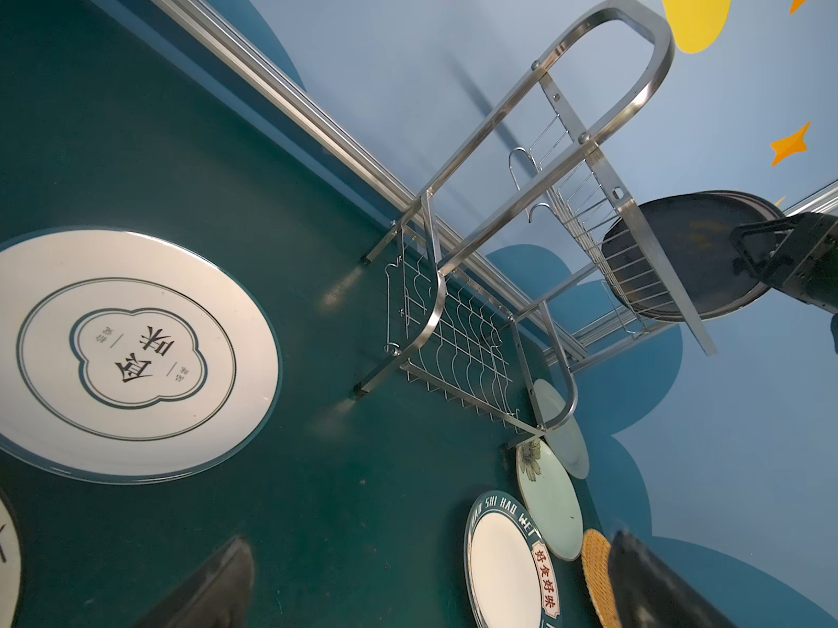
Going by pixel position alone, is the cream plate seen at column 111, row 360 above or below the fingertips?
Above

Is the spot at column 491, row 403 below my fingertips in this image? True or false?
False

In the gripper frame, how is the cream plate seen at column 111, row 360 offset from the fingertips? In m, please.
0.230 m left / 0.037 m down / 0.158 m forward

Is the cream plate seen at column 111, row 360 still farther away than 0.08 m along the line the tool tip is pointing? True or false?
True

